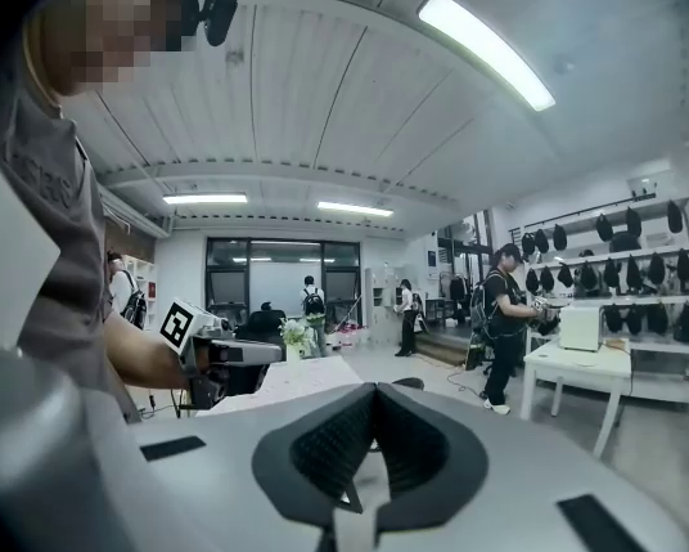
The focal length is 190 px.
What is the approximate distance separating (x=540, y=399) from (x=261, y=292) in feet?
16.233

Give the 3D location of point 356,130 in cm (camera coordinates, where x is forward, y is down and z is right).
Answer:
(183.5, -155.5, 8.2)

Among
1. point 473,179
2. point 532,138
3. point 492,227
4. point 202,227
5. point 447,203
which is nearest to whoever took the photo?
point 532,138

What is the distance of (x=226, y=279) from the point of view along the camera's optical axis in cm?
405.0

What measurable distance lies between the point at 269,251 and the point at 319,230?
1225 mm

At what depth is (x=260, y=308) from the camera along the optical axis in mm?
4150

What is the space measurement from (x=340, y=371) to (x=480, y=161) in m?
2.962

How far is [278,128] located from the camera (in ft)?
5.807

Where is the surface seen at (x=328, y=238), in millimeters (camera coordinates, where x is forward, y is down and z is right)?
(4633, -886, -389)

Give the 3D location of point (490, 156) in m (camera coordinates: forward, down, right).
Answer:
(1.884, -1.613, 1.814)

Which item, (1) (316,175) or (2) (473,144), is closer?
(2) (473,144)

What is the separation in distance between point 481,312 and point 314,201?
3142 mm

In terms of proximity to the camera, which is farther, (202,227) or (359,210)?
(202,227)

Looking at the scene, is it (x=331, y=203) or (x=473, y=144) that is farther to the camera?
(x=331, y=203)

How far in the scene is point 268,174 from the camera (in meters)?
2.322

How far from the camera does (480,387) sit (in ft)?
5.718

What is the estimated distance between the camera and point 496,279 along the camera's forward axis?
1332 millimetres

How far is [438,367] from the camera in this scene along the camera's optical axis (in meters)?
2.627

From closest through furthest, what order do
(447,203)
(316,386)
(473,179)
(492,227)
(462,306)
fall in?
(316,386), (473,179), (447,203), (462,306), (492,227)

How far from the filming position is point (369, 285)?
4297 mm

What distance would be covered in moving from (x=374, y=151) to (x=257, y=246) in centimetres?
324.4

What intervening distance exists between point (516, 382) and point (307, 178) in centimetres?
372.7

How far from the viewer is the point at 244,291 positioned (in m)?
4.115
